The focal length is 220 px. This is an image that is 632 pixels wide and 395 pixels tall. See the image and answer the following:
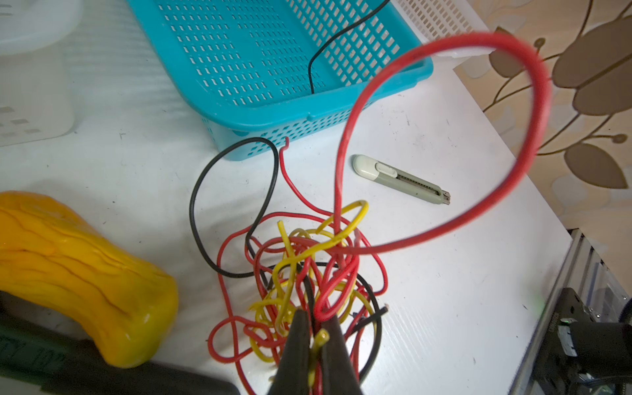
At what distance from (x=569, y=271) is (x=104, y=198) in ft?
2.240

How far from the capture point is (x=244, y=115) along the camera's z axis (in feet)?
0.387

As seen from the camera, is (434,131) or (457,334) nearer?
(457,334)

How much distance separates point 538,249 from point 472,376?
28.9 cm

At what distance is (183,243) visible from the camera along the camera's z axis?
0.176 m

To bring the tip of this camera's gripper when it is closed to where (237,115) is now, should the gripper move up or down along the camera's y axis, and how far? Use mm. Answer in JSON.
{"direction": "up", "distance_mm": 91}

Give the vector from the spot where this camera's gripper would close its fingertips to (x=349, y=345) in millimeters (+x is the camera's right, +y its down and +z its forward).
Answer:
(31, 74, 104)

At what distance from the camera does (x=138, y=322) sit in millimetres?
118

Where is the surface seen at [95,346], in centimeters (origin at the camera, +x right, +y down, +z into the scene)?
(-12.9, 8.2, 12.9)

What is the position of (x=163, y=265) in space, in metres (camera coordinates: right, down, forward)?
(-0.115, 0.048, 0.166)

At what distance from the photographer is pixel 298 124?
0.630 feet

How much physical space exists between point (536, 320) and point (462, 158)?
252 millimetres

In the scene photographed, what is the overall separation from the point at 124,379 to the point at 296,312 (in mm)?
121

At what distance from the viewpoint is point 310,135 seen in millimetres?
273

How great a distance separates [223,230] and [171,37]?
13.1 centimetres

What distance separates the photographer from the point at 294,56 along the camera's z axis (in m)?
0.312

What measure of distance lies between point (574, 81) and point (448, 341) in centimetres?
56.3

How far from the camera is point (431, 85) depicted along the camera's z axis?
1.511 ft

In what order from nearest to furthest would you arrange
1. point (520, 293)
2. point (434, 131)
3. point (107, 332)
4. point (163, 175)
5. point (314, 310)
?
point (314, 310)
point (107, 332)
point (163, 175)
point (520, 293)
point (434, 131)

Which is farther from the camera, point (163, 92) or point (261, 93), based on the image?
point (261, 93)

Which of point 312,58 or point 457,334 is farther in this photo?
point 312,58

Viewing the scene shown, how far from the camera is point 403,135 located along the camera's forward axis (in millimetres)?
353

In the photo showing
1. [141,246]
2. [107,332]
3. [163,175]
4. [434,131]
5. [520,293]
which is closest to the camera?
[107,332]

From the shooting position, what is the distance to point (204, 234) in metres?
0.184

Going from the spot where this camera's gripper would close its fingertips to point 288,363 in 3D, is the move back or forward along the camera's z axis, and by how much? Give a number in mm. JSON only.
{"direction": "back", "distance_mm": 29}

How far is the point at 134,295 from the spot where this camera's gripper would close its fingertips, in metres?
0.103

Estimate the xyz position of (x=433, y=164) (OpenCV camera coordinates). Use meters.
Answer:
(0.191, -0.050, 0.357)
